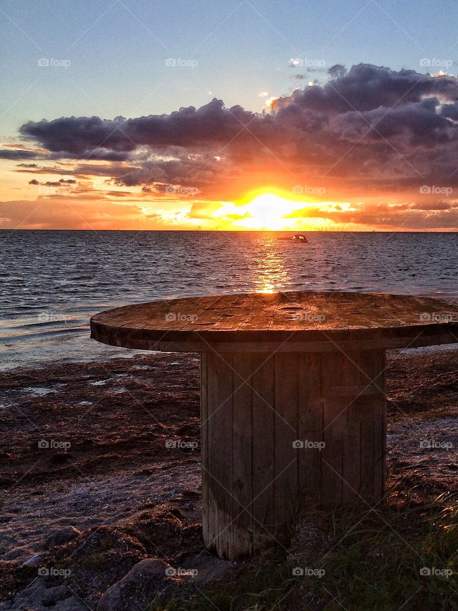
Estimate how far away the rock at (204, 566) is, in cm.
325.4
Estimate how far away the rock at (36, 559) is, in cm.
344.9
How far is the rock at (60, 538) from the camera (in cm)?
370.7
